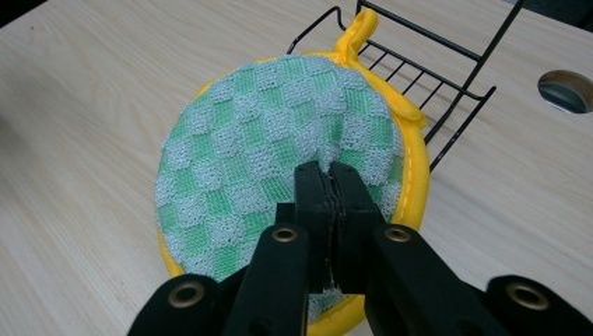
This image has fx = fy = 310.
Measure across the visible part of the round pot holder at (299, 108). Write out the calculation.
Actual size: about 13.1 cm
Edges: (156, 181), (420, 111)
Apparent size = sqrt((420 - 156)^2 + (181 - 111)^2) = 273 px
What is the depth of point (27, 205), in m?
0.258
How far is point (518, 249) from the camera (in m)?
0.211
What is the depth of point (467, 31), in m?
0.309
